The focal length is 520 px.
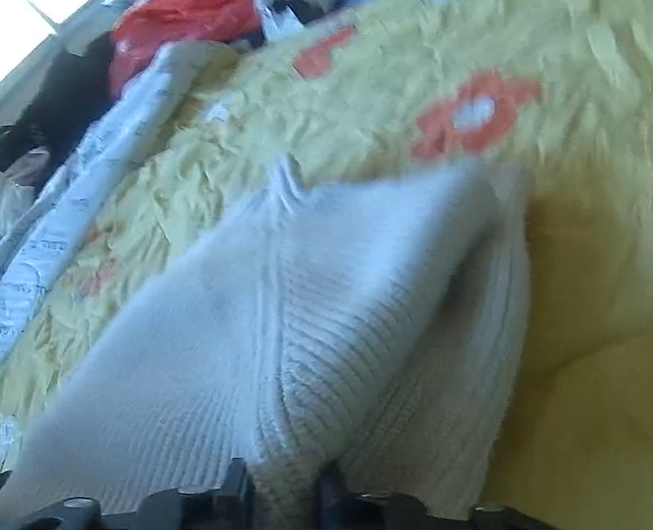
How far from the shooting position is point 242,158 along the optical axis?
523 millimetres

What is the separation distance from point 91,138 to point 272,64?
13.38 inches

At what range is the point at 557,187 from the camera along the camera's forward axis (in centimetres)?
25.0

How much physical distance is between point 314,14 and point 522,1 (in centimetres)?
50.4

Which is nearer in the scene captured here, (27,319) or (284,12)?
(27,319)

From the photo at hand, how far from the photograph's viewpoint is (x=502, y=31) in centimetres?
39.4

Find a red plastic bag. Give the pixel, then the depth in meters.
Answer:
[182,12], 0.985 meters

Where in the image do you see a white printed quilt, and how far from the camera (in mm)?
(7,300), 649 mm

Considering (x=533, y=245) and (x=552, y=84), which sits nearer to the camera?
(x=533, y=245)

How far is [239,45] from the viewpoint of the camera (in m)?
0.89

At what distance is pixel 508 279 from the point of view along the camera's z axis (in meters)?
0.17

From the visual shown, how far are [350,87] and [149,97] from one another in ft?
1.32

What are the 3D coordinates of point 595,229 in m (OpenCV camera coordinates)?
(0.123, -0.020, 0.218)

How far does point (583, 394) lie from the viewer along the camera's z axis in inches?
6.78

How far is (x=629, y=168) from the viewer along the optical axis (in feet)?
0.74

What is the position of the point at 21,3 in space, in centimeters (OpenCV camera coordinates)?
(-136.3, -129.6, 193.0)

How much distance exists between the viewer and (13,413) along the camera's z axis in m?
0.48

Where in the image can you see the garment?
[288, 314]

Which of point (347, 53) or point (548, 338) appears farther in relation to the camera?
point (347, 53)

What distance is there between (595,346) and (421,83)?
0.956ft
